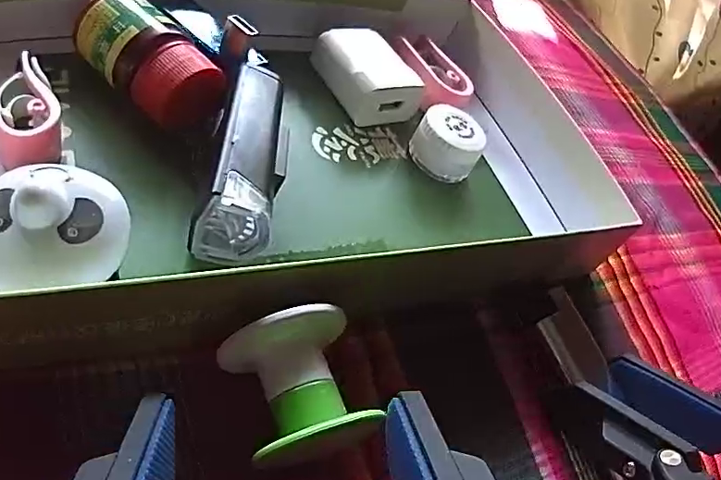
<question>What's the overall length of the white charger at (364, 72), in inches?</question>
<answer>1.8</answer>
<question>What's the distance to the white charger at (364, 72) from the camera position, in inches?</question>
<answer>8.3</answer>
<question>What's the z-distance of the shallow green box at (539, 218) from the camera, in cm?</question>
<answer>22.2</answer>
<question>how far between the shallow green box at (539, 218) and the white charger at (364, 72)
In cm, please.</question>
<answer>9.5</answer>
